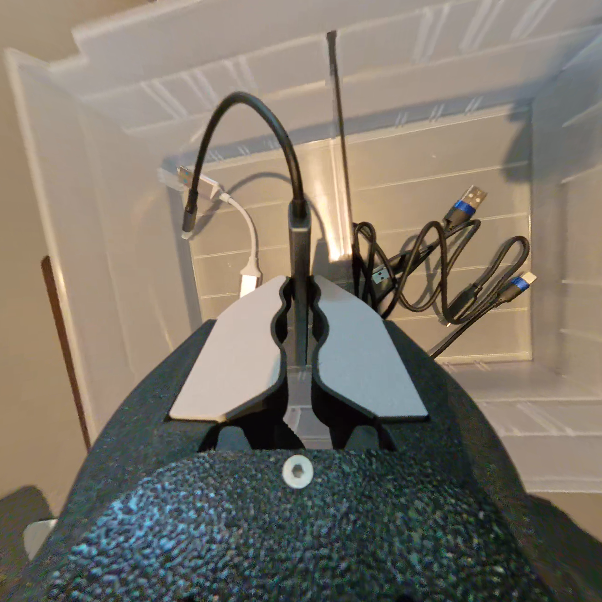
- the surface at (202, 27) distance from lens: 0.108 meters
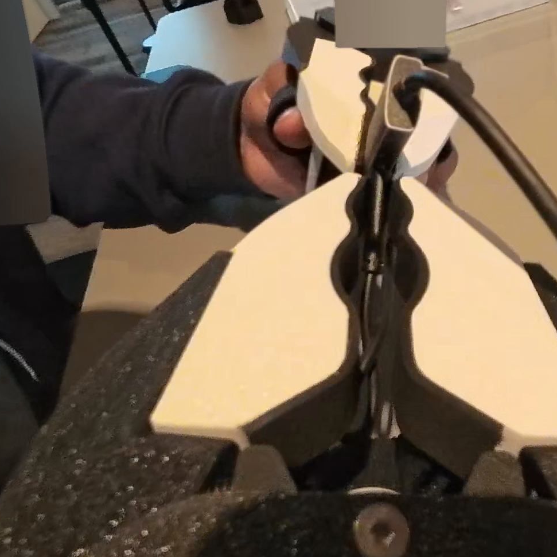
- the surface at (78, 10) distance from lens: 3.963 meters
